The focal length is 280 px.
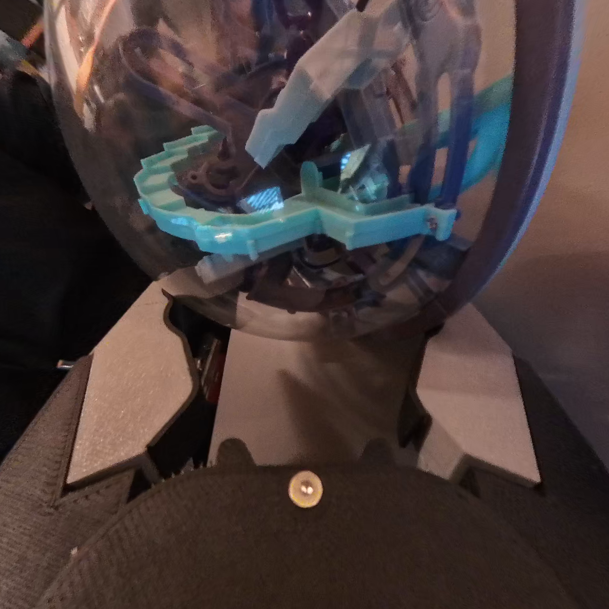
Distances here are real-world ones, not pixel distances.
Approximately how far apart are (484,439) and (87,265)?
34.7 centimetres

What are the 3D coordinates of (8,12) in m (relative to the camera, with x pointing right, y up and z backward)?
(-1.833, 1.813, -1.687)

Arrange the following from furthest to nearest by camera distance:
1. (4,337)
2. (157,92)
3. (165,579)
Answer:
(4,337)
(157,92)
(165,579)

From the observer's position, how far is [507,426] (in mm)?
65

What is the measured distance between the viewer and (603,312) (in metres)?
0.115

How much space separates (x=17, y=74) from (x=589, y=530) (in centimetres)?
47.8

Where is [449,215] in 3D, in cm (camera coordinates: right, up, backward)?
(3.2, 2.0, -6.2)

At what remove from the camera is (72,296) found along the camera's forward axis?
0.266 m

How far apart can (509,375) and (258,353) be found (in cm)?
13.8

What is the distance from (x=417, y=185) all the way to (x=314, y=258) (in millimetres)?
29

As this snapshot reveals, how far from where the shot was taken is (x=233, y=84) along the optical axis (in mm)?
58

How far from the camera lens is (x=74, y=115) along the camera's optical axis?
2.83 inches

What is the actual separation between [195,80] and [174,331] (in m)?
0.069

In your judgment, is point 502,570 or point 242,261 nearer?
point 502,570

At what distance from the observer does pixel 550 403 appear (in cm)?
7.1

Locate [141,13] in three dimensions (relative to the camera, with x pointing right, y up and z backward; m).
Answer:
(-0.034, 0.061, -0.057)

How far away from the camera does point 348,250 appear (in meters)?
0.075

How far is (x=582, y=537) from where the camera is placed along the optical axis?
49 millimetres

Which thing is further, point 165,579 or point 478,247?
point 478,247

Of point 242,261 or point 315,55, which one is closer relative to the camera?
point 315,55

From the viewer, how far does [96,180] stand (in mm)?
79

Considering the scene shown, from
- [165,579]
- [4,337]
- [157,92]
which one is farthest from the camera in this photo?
[4,337]

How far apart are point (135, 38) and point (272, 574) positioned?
0.103m
